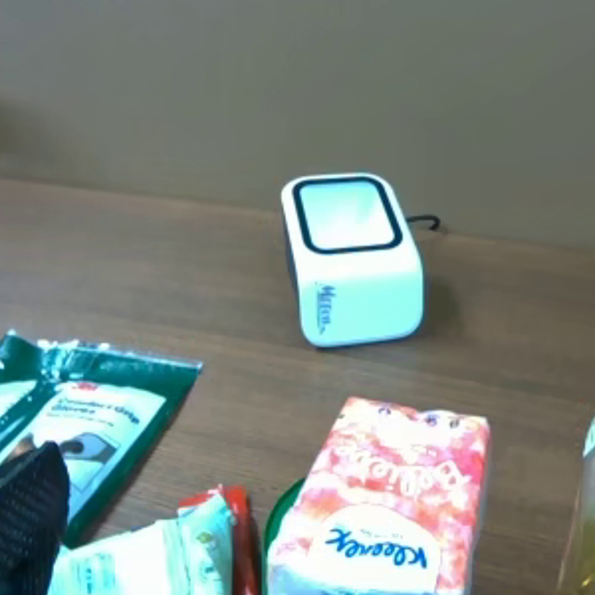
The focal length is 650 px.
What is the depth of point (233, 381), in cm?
41.8
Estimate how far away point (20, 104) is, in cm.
70.6
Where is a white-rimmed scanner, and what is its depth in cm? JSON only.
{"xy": [356, 268], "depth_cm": 44.3}
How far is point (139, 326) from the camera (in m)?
0.475
